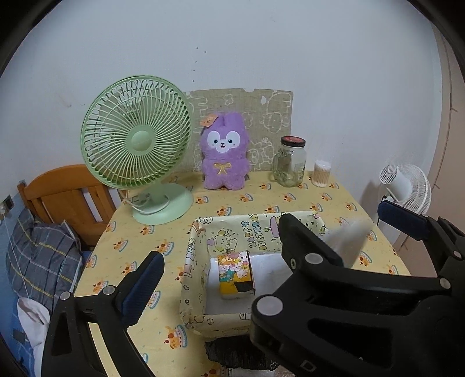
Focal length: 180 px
Assuming the purple plush seen at (225, 140) and the green desk fan seen at (136, 131) were identical in real size, which would cover fewer pixels, the green desk fan seen at (136, 131) or the purple plush seen at (225, 140)?
The purple plush.
If this photo were rotated 90 degrees counterclockwise, would the purple plush seen at (225, 140) end up above or below the green desk fan seen at (136, 131)?
Above.
To start with the leftmost of the two items in the image, which should the arm pick up, the green desk fan seen at (136, 131) or the purple plush seen at (225, 140)?
The green desk fan.
If the camera moved only as far as the green desk fan seen at (136, 131) is away, would it still fall short of the purple plush seen at (225, 140)?
Yes.
